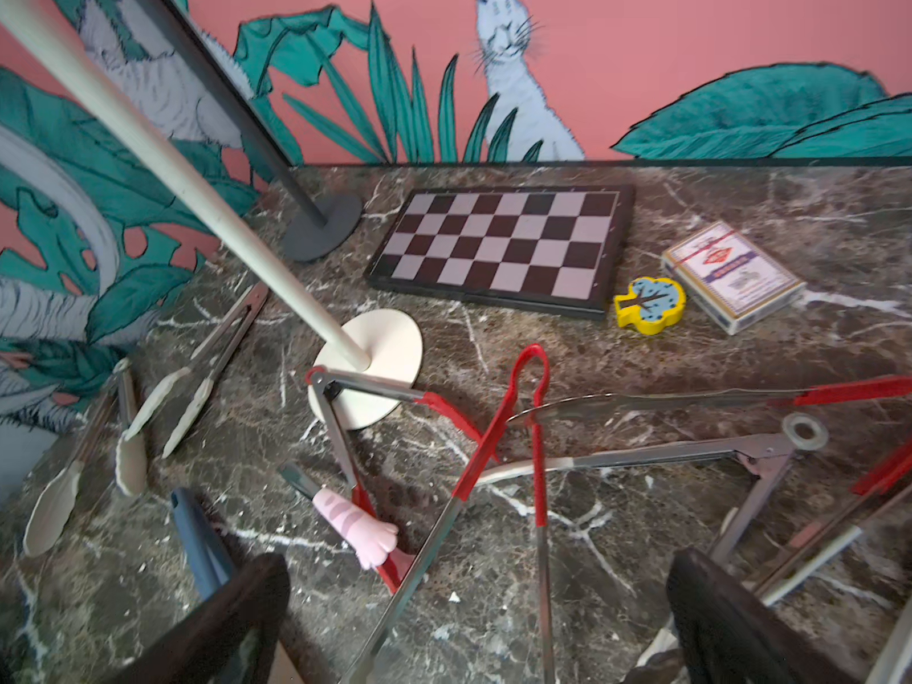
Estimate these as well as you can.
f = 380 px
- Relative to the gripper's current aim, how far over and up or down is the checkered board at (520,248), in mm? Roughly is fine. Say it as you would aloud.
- Right: forty-seven millimetres, then up: zero millimetres
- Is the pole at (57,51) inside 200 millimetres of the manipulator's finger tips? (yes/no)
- No
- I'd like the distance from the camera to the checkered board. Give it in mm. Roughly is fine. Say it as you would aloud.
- Three hundred ninety-five millimetres
